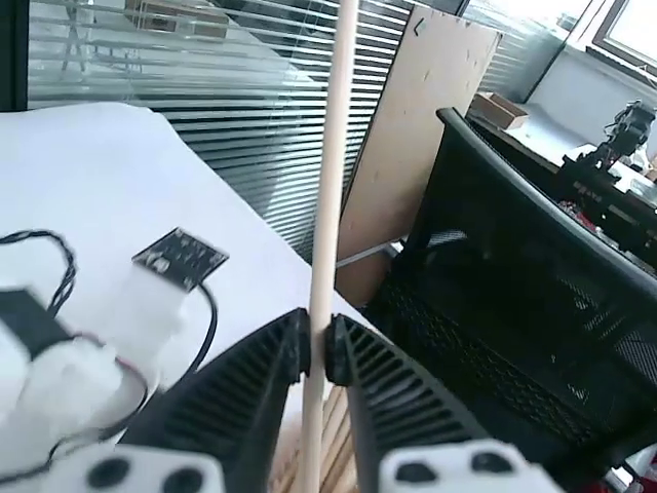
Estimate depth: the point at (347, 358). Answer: 114 mm.
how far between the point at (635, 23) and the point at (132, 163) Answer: 1980 mm.
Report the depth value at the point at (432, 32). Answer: 1092 mm.
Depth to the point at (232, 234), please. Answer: 561 mm.
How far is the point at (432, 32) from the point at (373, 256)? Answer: 627 mm.
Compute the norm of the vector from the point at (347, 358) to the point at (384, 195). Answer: 1276 mm.
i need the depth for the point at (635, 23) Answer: 1766 mm.
